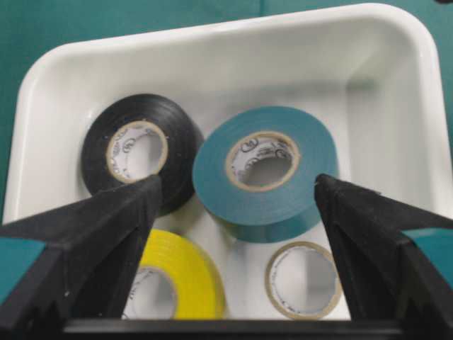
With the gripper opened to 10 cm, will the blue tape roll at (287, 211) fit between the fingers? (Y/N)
Y

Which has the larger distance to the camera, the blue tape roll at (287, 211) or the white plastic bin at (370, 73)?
white plastic bin

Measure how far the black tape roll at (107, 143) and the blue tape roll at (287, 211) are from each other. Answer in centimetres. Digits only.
11.5

